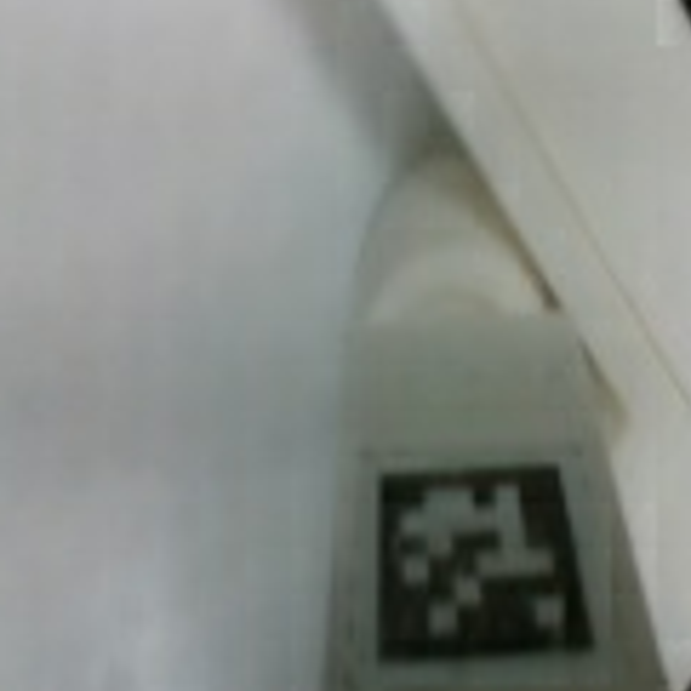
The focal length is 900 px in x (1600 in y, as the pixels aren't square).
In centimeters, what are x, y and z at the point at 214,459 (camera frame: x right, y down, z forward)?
(-2.5, 1.2, 17.4)

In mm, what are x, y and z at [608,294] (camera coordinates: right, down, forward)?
(40, -4, 134)

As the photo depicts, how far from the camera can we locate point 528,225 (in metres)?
0.13

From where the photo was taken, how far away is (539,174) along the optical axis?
13.1cm

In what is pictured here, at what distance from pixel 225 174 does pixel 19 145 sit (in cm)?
3.5

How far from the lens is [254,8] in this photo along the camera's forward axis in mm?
156

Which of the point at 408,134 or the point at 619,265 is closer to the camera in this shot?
the point at 619,265

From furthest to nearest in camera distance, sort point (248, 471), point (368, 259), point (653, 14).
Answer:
1. point (248, 471)
2. point (368, 259)
3. point (653, 14)

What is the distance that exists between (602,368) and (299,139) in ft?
0.19

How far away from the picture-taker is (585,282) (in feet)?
0.44

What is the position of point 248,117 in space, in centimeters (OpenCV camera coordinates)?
(-1.7, -2.2, 16.0)

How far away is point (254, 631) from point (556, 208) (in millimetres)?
83

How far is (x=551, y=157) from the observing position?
13.0 cm

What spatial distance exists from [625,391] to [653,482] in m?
0.01

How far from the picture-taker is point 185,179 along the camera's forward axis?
0.16 meters

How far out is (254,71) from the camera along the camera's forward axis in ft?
0.52

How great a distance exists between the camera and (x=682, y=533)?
0.14 meters

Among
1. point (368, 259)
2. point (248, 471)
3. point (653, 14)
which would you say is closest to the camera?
point (653, 14)

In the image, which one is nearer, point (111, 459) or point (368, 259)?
point (368, 259)

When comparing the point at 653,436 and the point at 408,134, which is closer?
the point at 653,436

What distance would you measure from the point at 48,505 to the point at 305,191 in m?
0.06

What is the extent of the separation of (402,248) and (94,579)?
0.261ft

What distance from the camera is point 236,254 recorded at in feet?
0.54
